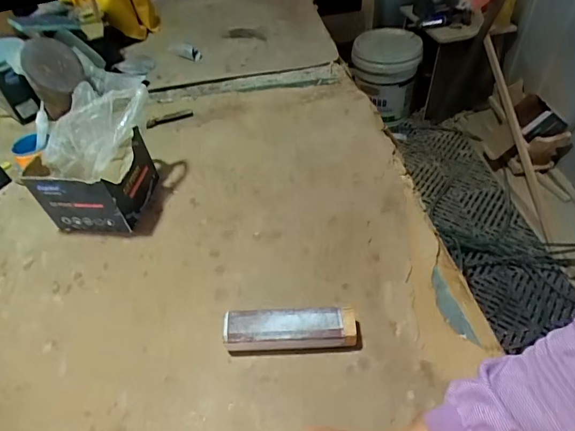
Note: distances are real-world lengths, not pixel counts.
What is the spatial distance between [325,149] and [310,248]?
0.23 m

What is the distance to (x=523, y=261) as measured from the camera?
142.3 centimetres

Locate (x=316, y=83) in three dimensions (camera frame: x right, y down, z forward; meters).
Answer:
(0.064, -0.298, 0.918)

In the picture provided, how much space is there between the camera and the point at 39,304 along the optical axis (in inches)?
22.18

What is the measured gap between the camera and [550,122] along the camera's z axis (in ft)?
5.24

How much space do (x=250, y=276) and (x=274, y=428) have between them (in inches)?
7.78

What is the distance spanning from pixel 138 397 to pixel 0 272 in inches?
12.47

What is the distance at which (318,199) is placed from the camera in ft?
2.15

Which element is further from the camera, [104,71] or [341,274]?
[104,71]

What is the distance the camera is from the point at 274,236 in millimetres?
612

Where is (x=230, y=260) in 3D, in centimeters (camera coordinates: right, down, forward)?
(-8.2, 6.5, 58.7)

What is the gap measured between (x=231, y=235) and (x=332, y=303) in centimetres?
18.6

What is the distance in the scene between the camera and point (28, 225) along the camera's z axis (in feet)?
2.18

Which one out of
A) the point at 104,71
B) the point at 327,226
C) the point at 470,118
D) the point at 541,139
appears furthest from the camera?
the point at 470,118

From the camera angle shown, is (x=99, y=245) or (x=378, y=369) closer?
(x=378, y=369)

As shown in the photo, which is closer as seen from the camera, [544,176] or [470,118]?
[544,176]

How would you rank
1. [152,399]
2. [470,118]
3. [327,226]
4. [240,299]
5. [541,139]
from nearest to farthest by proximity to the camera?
[152,399] → [240,299] → [327,226] → [541,139] → [470,118]

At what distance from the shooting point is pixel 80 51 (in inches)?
33.29

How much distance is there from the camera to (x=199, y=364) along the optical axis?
488 mm

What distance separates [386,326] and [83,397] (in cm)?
36.8

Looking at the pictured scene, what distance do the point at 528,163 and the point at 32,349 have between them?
1.80 meters

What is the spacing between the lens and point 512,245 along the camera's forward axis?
4.846 feet

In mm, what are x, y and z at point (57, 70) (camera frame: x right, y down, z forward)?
(-428, -271, 761)
